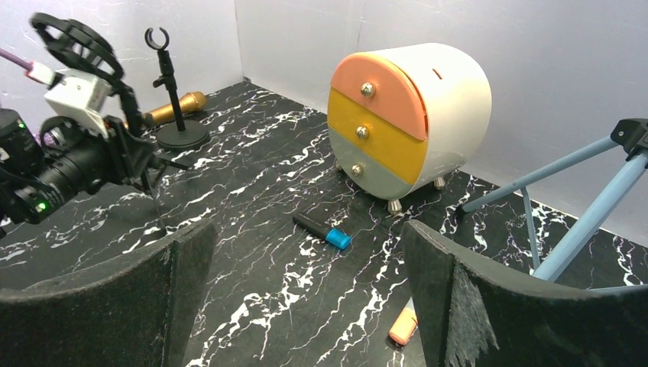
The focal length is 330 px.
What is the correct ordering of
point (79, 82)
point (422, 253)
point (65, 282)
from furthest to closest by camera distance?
point (79, 82)
point (422, 253)
point (65, 282)

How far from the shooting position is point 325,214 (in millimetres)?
585

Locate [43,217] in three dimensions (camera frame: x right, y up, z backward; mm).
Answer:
(-315, -34, -366)

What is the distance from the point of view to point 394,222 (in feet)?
1.906

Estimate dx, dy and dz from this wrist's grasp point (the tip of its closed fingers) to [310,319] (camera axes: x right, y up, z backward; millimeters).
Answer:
(-10, -155, -283)

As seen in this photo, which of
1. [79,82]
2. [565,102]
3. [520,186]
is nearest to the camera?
[79,82]

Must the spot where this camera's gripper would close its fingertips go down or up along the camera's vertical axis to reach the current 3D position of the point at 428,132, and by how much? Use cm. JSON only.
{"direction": "up", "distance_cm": 9.2}

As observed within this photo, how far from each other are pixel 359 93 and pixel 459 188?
11.70 inches

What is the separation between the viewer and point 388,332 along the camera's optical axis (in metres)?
0.424

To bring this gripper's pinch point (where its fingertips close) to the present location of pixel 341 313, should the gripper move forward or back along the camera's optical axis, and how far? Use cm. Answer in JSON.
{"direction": "forward", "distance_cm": 29.2}

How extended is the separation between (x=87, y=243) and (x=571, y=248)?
0.631 meters

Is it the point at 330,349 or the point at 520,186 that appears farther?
the point at 520,186

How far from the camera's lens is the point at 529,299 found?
57mm

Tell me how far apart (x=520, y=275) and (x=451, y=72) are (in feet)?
1.568

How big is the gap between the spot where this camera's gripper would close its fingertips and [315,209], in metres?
0.447

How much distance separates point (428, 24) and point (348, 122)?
0.272 m

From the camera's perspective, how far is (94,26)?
2.213ft

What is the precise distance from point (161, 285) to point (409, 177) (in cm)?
44.4

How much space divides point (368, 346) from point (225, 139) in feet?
1.770

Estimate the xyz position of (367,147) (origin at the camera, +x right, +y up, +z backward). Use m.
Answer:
(0.071, 0.065, -0.557)

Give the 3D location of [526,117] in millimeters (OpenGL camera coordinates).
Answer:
(378, 130, -614)

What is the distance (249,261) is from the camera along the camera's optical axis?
499 mm

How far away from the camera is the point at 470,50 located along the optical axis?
24.49 inches

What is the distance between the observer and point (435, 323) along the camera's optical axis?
10.5 centimetres

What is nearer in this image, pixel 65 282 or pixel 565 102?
pixel 65 282

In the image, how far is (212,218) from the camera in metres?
0.563

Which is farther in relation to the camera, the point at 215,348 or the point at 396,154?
the point at 396,154
